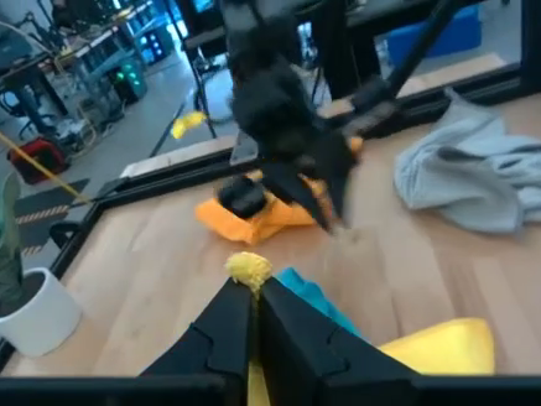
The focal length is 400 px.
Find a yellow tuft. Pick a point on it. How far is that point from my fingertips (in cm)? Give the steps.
Where the fingertips would meet: at (253, 297), depth ~ 11.0 cm
Yellow tuft: at (246, 266), depth ~ 10.4 cm
Ahead = object depth - fingertip depth = 10.4 - 11.0 = -0.6 cm
Right of the fingertips ~ -0.2 cm
Down from the fingertips ~ -0.9 cm
Straight-line distance = sqrt(ahead**2 + right**2 + down**2) = sqrt((-0.6)**2 + (-0.2)**2 + (-0.9)**2) = 1.1 cm
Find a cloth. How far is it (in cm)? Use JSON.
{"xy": [500, 180], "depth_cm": 38.6}
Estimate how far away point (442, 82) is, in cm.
66.0
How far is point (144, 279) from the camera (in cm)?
57.2
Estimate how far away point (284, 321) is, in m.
0.077
